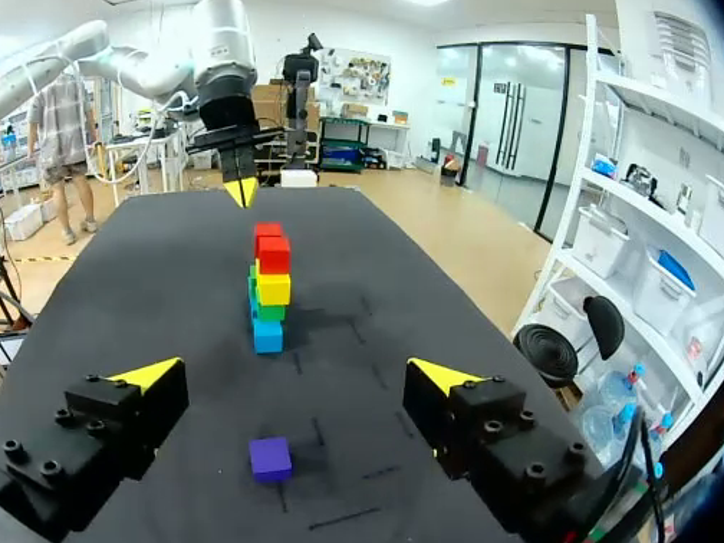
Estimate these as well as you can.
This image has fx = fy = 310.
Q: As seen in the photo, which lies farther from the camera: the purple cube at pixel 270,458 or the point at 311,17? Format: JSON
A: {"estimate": "point at 311,17"}
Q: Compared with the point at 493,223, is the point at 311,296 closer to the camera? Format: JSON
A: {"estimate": true}
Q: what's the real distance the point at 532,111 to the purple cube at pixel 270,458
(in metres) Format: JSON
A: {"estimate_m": 4.2}
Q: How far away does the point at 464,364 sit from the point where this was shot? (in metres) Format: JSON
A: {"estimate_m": 0.4}
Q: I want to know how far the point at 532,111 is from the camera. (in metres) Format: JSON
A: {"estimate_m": 3.0}
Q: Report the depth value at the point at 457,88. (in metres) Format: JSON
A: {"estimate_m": 4.0}
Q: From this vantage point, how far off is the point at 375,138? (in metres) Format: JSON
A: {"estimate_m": 4.4}
